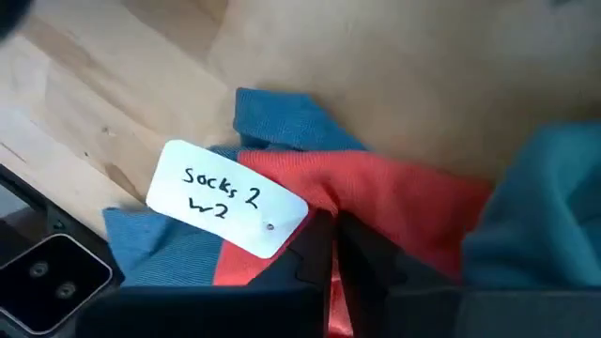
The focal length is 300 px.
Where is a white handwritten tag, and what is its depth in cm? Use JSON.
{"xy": [227, 210], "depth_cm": 10.9}
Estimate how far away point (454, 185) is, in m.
0.097
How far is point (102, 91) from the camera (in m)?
0.133
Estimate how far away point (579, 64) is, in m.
0.077
